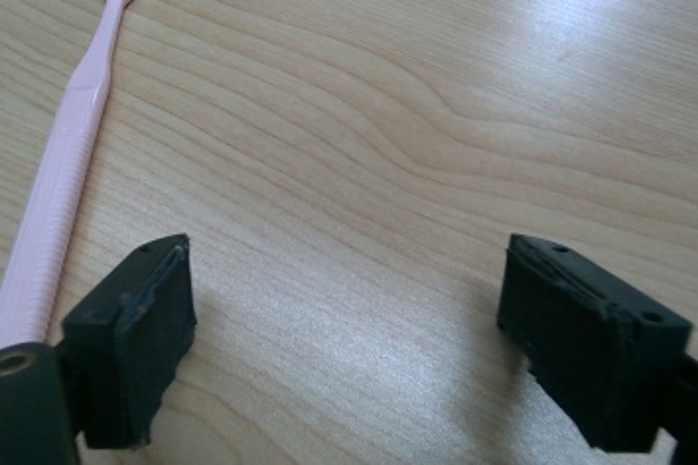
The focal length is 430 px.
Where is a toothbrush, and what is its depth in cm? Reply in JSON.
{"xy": [22, 304], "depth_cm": 10.5}
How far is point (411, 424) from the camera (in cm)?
9.5
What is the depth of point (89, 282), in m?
0.111
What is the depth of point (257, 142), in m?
0.134
